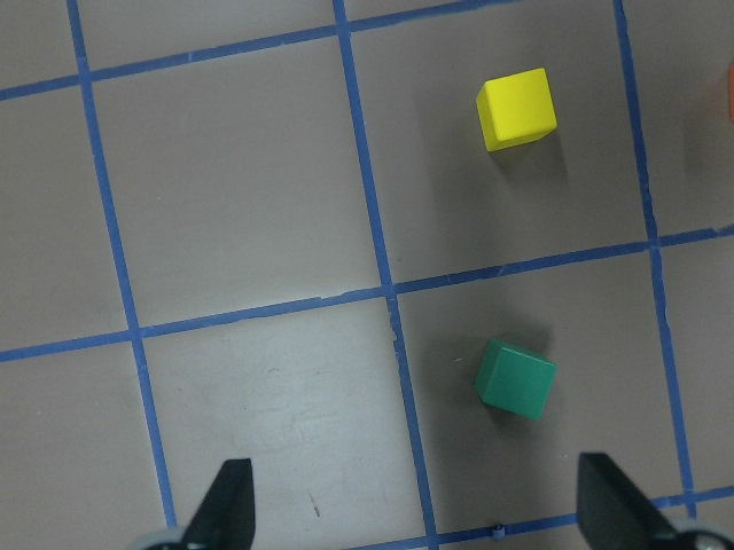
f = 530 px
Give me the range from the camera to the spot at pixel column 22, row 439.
It's 494 millimetres away.
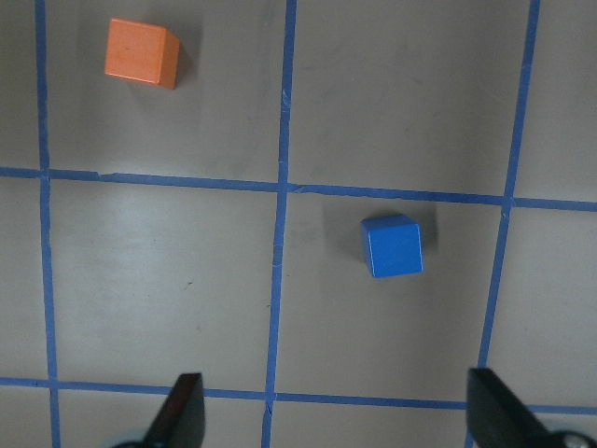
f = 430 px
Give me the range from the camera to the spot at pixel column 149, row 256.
It's 459 millimetres away.
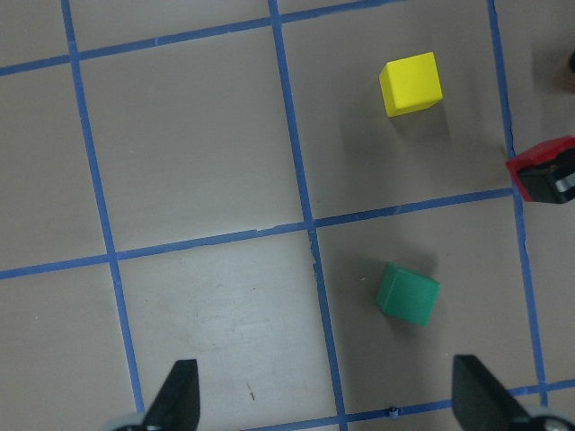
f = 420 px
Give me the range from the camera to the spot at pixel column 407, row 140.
It's 475 millimetres away.
